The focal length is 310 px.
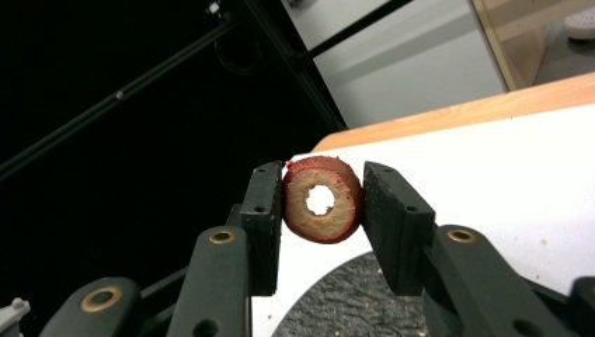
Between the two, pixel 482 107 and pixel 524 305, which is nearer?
pixel 524 305

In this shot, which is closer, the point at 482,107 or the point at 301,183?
the point at 301,183

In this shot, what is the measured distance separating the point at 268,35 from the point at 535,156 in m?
1.373

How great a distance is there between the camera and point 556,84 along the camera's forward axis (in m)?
0.357

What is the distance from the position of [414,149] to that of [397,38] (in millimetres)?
1276

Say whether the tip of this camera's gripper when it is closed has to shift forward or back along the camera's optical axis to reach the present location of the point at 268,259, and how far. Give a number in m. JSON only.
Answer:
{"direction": "back", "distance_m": 0.041}

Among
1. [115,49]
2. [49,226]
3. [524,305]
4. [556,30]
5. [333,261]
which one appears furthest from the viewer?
[556,30]

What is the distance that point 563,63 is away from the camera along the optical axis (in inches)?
60.79

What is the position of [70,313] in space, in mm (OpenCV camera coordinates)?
(-35, 23, 47)

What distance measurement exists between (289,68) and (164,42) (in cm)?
57.2

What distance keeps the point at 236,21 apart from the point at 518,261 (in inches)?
59.93

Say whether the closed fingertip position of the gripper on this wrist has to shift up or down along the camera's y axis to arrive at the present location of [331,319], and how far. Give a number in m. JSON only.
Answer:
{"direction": "down", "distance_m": 0.115}

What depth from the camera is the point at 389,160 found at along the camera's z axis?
0.411 meters

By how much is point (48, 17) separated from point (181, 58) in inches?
17.14

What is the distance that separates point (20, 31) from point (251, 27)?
850 millimetres

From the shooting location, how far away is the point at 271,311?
0.316m

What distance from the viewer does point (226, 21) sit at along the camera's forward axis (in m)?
1.428

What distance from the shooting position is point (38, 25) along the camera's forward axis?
1.002m

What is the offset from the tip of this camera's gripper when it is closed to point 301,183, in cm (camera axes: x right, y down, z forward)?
(-0.8, -0.2, -2.8)

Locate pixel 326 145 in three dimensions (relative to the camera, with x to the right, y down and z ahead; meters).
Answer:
(0.062, -0.048, 0.646)

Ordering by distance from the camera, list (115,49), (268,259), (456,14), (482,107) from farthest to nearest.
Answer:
1. (456,14)
2. (115,49)
3. (482,107)
4. (268,259)

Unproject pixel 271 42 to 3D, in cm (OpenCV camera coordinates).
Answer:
(-12.1, -59.8, 145.3)

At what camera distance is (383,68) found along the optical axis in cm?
159.6

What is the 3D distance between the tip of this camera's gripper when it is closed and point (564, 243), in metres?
0.189

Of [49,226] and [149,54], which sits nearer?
[49,226]

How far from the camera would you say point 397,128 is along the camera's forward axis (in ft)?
1.686

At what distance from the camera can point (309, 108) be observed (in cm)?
163.4
